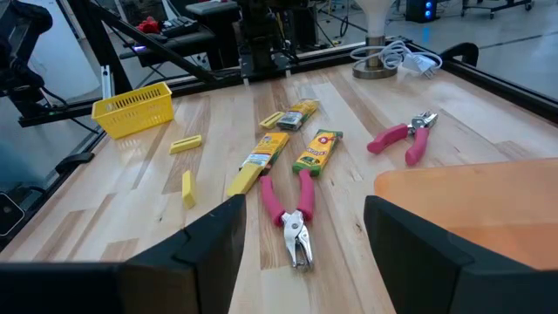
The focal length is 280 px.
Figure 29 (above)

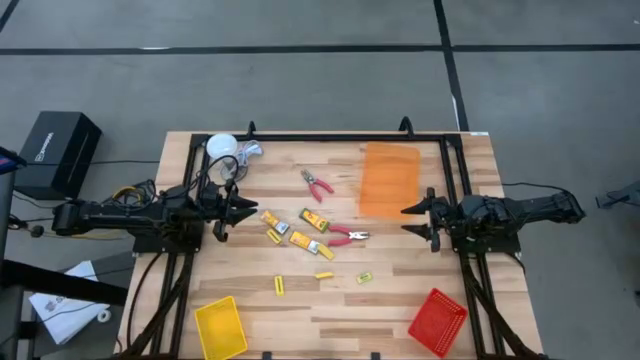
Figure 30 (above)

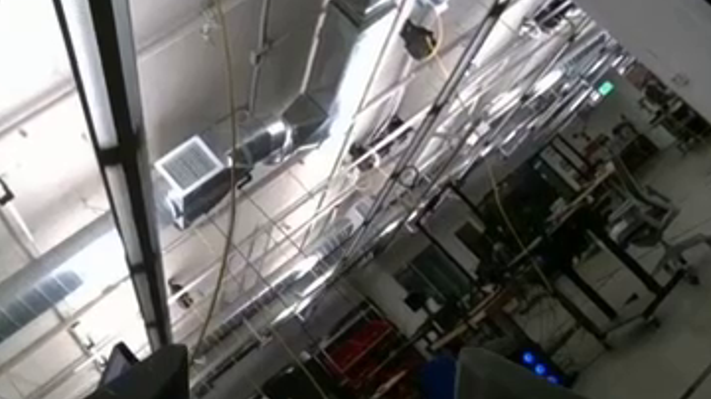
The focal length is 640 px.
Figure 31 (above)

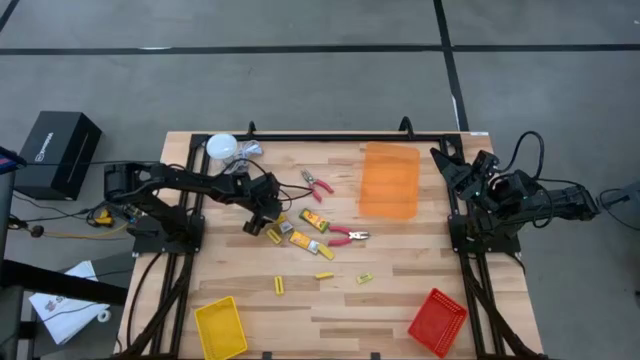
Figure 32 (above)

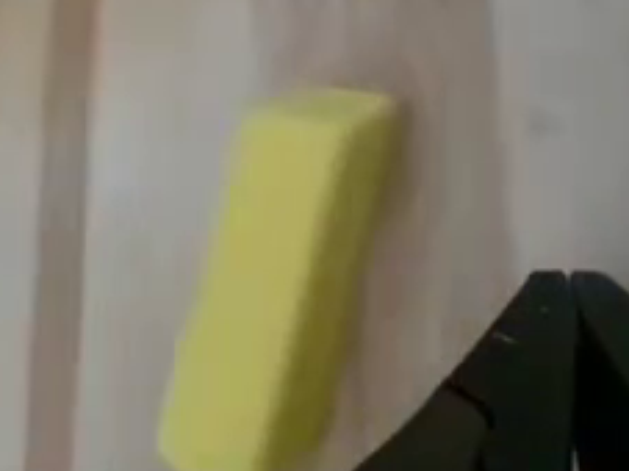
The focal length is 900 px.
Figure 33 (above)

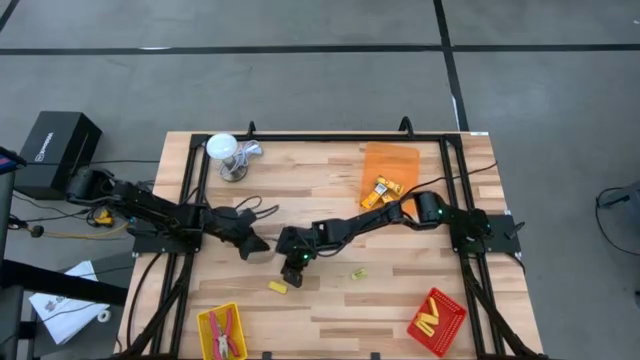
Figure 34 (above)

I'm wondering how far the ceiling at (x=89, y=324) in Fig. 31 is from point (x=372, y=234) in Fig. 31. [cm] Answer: 255.4 cm
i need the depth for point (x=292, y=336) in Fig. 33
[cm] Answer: 12.8 cm
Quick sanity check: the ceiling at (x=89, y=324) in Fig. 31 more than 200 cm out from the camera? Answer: yes
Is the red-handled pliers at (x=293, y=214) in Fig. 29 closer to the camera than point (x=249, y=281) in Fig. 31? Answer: yes
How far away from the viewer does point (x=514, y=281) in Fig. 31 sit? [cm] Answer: 547.6 cm
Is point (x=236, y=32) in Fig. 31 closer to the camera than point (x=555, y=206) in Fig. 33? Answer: no
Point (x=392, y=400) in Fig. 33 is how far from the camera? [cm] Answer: 12.8 cm
